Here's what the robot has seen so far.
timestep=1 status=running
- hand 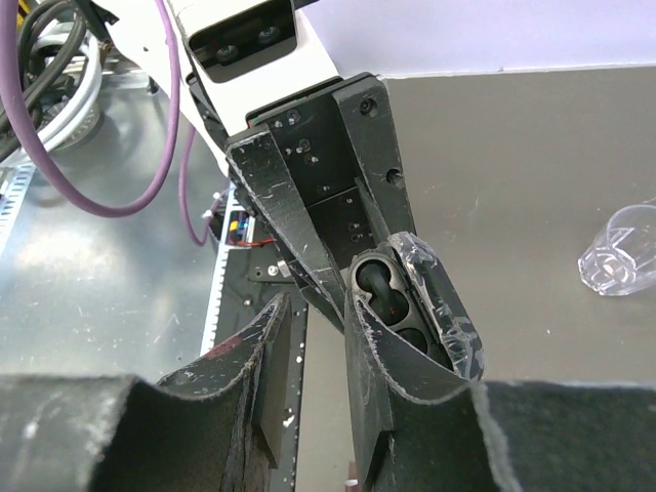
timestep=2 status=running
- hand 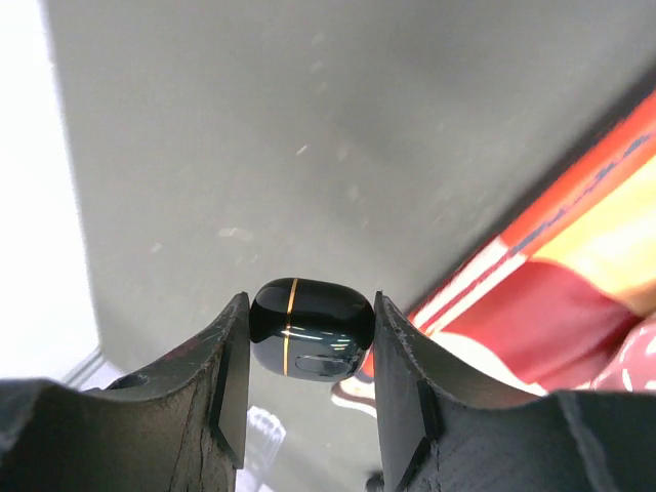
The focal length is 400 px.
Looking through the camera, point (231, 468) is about 1 inch away.
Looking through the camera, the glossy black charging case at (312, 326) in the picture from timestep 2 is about 4 inches away.
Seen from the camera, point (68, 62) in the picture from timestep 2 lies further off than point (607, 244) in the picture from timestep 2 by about 5 inches.
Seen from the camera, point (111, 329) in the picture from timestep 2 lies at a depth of 28 inches.
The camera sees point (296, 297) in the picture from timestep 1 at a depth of 20 inches.
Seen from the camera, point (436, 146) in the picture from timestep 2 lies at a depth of 8 inches.
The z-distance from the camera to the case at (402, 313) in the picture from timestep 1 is 6 inches.
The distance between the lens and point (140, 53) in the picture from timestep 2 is 11 inches.
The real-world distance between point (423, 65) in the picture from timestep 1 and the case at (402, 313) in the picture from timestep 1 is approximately 25 inches.
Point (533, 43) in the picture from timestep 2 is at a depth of 6 inches.
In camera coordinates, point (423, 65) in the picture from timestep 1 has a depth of 27 inches.
